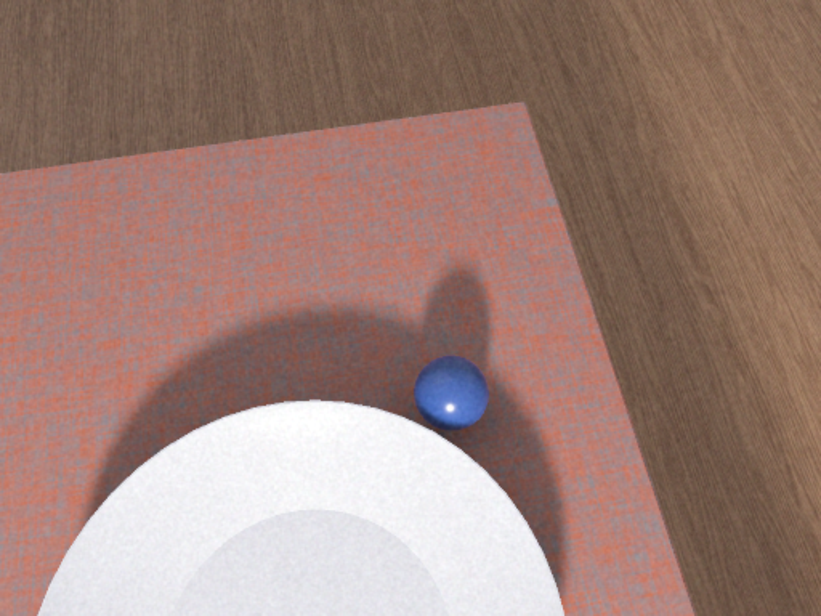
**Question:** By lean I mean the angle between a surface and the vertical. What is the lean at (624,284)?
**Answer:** around 90 degrees

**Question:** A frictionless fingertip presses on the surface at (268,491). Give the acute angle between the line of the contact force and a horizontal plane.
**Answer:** around 62 degrees

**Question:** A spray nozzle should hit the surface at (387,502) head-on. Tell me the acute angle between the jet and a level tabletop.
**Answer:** around 62 degrees

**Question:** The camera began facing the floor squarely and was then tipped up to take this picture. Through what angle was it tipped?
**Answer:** around 26 degrees

